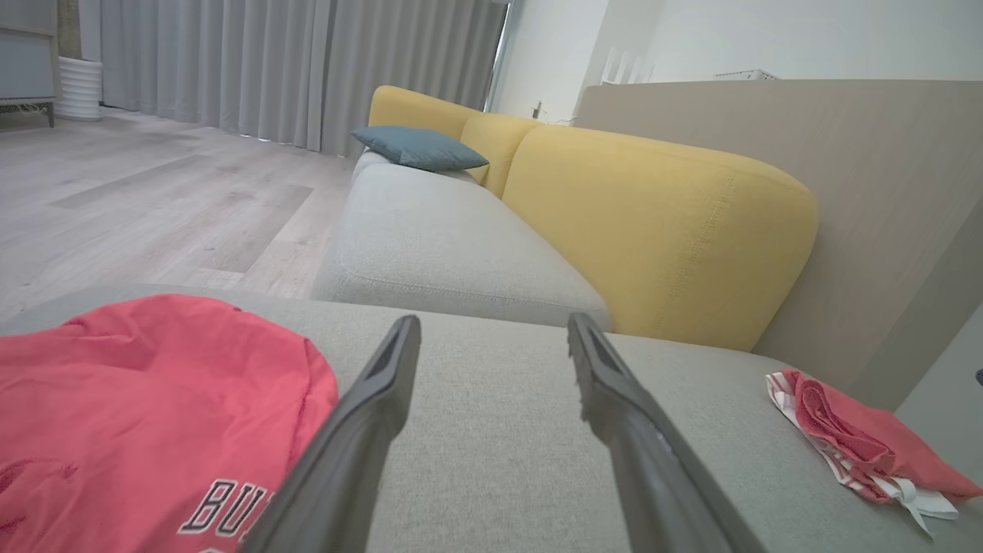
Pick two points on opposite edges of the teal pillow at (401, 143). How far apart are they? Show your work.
Physical size ≈ 64.2 cm
Edges: (352, 134), (487, 161)
Apparent size = √((487 - 352)² + (161 - 134)²) = 138 px
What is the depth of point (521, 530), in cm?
22.9
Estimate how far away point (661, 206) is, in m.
0.738
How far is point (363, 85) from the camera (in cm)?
322.4
